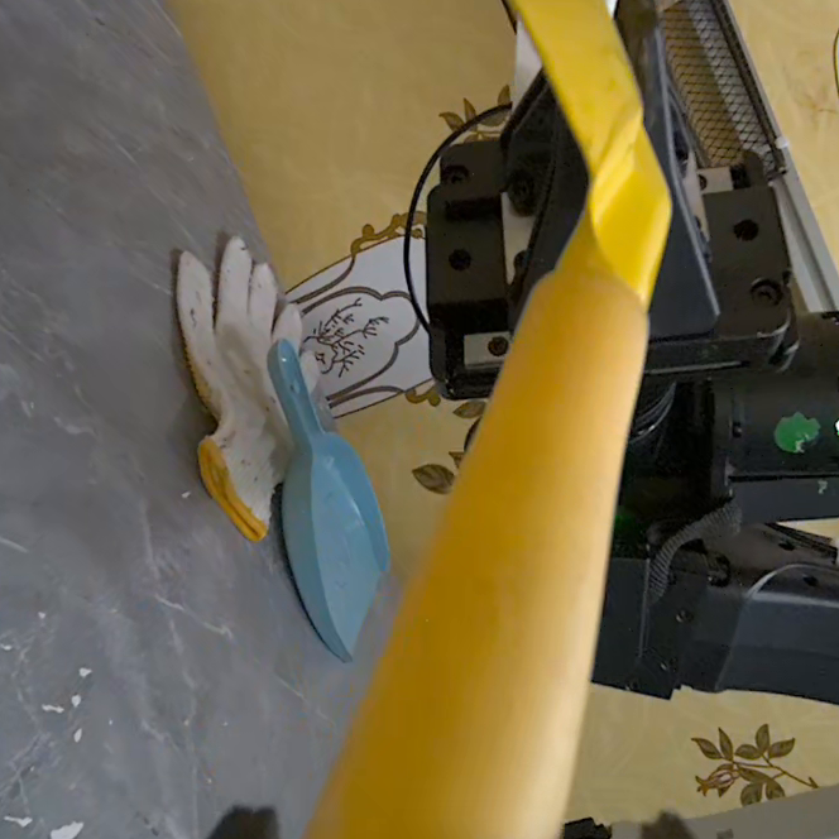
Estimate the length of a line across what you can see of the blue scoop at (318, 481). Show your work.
True span ~ 20.3 cm
Opposite edges: (278, 342), (361, 630)
Span in the image = sqrt((361 - 278)**2 + (630 - 342)**2) = 300 px
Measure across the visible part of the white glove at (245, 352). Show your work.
True span ~ 20.9 cm
Opposite edges: (229, 241), (270, 523)
Span in the image = sqrt((270 - 229)**2 + (523 - 241)**2) = 285 px
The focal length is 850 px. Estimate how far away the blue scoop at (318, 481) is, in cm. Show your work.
Distance = focal length * true span / span in the image = 850 * 20.3 / 300 = 57.5 cm
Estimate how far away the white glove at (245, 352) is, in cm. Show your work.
Distance = focal length * true span / span in the image = 850 * 20.9 / 285 = 62.3 cm
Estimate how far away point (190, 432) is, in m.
0.517
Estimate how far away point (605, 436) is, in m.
0.114
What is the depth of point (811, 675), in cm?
33.0
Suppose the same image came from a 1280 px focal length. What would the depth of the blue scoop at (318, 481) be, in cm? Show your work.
Distance = focal length * true span / span in the image = 1280 * 20.3 / 300 = 86.6 cm
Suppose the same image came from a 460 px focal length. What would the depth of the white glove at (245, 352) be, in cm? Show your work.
Distance = focal length * true span / span in the image = 460 * 20.9 / 285 = 33.7 cm
